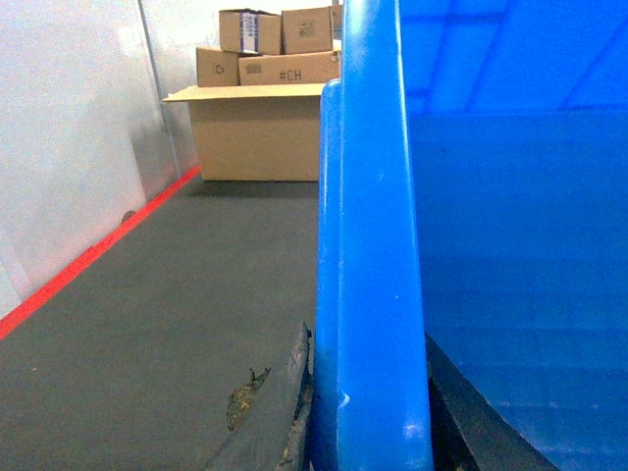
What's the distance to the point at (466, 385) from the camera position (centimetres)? 7.8
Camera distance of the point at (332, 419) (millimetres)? 67
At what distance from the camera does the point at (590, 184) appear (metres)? 0.255
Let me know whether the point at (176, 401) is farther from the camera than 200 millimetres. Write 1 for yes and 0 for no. 1
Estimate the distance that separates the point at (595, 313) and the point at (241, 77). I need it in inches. 39.1
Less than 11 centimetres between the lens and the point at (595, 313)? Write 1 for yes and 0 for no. 0
